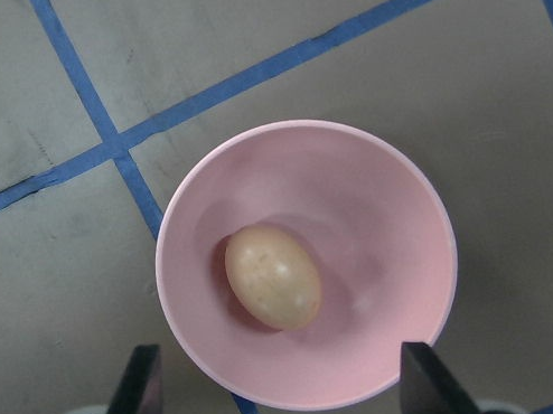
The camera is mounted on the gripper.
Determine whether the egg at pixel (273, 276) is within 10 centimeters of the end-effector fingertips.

yes

